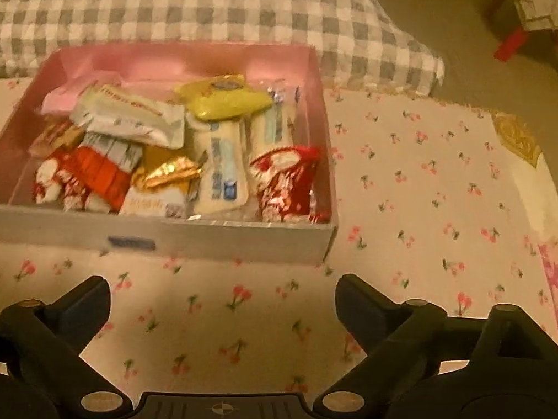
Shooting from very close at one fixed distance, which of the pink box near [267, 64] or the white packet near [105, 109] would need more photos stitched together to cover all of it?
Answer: The pink box
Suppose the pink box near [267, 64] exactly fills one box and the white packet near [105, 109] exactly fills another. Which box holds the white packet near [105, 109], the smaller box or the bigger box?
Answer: The smaller box
